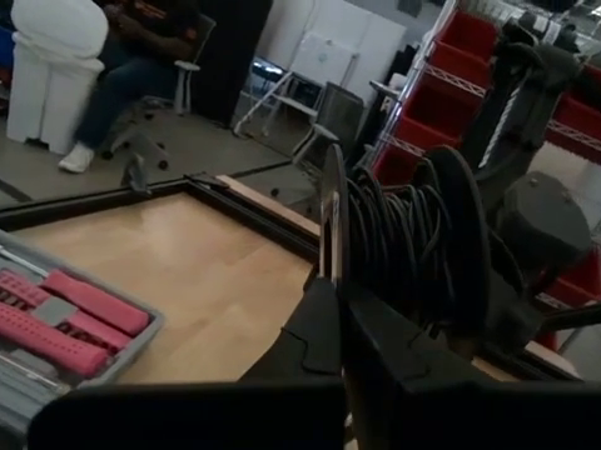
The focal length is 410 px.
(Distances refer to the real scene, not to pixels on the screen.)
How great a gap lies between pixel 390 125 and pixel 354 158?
61.43 inches

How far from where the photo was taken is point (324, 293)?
94 mm

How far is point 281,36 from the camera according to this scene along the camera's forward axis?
4.718 m

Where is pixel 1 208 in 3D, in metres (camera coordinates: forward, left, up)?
(0.403, 0.296, 0.017)

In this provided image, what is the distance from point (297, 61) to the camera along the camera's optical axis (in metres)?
4.770

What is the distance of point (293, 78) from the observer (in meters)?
4.824

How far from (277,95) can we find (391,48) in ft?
4.629

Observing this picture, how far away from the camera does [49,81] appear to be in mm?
2324

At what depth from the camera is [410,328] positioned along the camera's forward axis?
0.247 ft

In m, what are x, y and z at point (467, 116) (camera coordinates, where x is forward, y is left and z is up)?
(1.728, -0.717, 0.464)

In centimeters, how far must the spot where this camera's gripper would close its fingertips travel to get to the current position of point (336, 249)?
1.4

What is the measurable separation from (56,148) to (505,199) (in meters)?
2.780

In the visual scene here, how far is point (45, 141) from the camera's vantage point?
248.4cm

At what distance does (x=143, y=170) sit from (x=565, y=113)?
162.7 centimetres

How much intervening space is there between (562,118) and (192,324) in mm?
1712

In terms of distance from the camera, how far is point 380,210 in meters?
0.125

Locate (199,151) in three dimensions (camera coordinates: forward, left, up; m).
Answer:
(3.465, 0.855, 0.621)

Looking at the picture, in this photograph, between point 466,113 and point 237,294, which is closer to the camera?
point 237,294

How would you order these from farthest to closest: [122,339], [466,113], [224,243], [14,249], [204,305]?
[466,113] → [224,243] → [204,305] → [14,249] → [122,339]

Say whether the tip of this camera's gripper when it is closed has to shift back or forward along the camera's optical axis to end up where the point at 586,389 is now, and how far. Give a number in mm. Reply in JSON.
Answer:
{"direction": "back", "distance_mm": 74}

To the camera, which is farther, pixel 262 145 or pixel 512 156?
pixel 262 145

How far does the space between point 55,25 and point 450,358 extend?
274.7cm

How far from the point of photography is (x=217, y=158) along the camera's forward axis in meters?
3.510

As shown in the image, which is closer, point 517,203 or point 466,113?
point 517,203

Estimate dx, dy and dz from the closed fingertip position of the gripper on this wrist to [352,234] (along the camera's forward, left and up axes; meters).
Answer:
(0.012, -0.004, 0.017)

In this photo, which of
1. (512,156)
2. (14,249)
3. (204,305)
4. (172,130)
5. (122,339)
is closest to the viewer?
(122,339)

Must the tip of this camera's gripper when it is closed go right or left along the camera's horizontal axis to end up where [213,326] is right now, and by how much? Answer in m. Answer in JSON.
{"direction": "left", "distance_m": 0.098}
